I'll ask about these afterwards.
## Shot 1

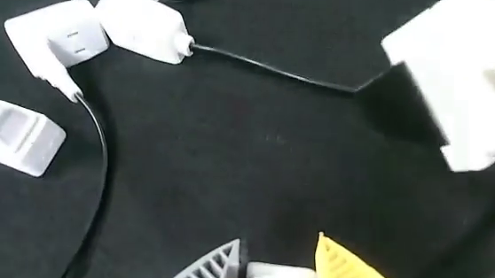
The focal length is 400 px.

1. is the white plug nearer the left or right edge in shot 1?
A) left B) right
A)
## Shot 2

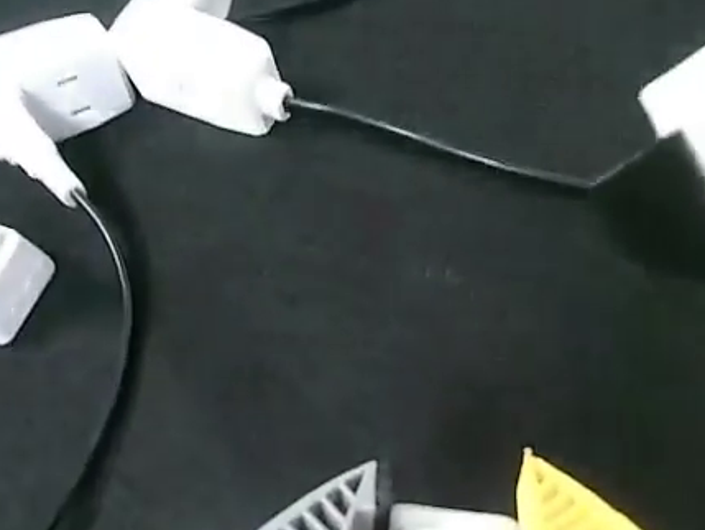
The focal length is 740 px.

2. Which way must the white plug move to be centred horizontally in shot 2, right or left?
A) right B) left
A)
